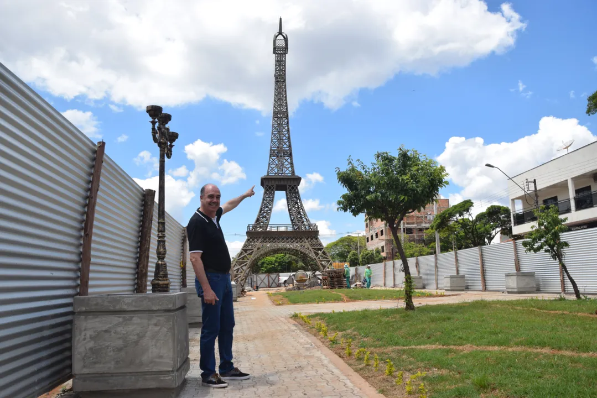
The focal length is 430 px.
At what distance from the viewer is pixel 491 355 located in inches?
181

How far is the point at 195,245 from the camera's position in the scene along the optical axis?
14.0 feet

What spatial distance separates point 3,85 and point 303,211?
3987 cm

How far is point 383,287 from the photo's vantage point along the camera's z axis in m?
32.1

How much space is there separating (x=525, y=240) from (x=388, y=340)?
9.06 metres

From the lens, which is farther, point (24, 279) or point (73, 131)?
point (73, 131)

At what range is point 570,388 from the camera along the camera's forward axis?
337 cm

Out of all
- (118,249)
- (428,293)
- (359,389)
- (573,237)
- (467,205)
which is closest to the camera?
(359,389)

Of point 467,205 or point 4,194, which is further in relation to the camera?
point 467,205

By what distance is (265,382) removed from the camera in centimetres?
430

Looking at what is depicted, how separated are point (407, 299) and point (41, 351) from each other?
7.56 meters

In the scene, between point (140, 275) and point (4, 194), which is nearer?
point (4, 194)

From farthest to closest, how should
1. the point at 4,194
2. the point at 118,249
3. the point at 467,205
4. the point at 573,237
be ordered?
the point at 467,205 > the point at 573,237 > the point at 118,249 > the point at 4,194

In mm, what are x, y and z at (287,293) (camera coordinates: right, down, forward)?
(-649, 5567, 25312)

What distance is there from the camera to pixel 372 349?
596 centimetres

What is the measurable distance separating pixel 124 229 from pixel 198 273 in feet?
8.16

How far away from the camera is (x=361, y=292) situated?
20.5 meters

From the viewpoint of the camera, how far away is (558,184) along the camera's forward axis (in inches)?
1081

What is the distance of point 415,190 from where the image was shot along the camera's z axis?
932cm

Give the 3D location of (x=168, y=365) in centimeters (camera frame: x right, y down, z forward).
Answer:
(-109, 139, 361)

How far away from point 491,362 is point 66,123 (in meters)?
4.74

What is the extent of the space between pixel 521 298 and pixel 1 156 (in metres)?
12.5

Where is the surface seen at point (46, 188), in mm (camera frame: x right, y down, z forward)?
(-2105, -86, 3607)
